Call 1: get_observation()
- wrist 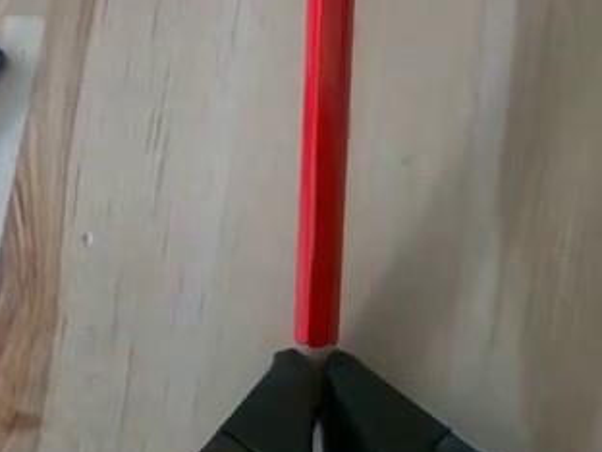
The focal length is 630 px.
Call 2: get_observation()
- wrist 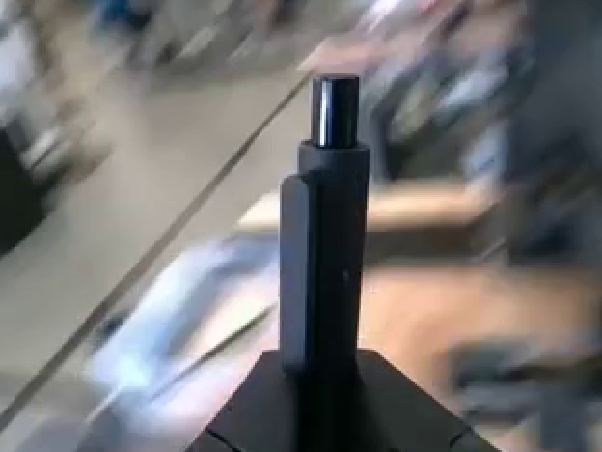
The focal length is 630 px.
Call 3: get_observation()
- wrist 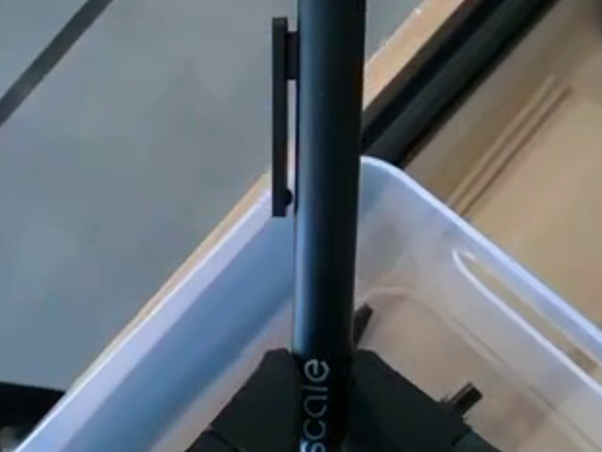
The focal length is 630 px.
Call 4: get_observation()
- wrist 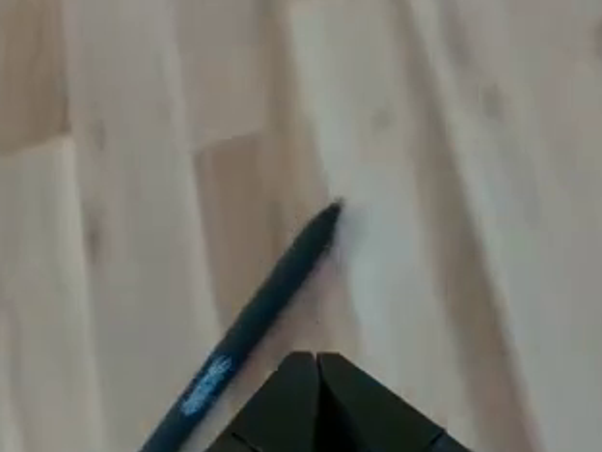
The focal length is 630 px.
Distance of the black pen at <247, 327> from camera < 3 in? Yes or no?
No

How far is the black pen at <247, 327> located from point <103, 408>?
About 2.2 in

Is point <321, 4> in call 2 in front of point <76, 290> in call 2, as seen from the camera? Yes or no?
No

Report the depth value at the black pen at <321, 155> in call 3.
About 4.1 in

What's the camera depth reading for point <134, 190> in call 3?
About 54.7 in

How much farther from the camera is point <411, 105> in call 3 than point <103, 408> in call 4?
1.8 in

